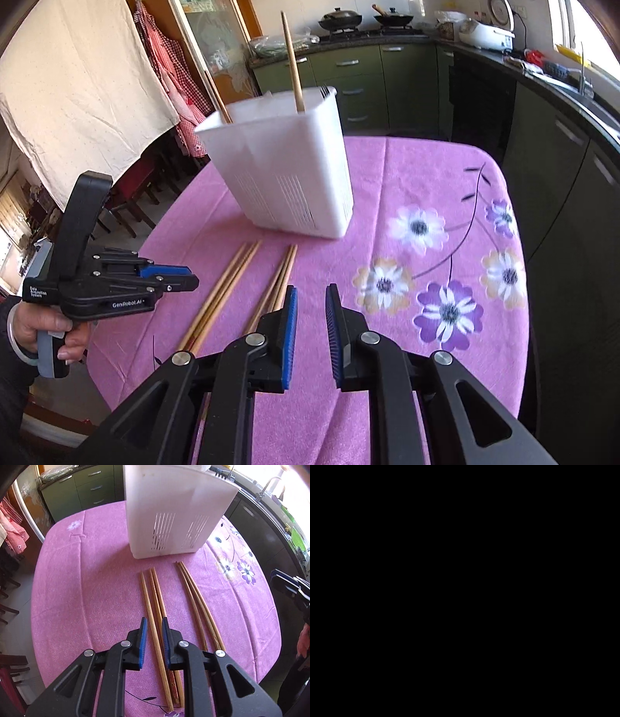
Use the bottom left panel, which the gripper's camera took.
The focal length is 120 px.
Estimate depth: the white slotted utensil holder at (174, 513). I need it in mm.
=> 118
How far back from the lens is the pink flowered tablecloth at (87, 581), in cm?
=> 17.7
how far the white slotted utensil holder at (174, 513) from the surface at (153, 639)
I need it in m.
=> 0.165
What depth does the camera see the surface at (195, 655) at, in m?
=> 0.066
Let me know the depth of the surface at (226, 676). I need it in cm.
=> 4.5
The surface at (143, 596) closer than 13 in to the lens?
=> yes
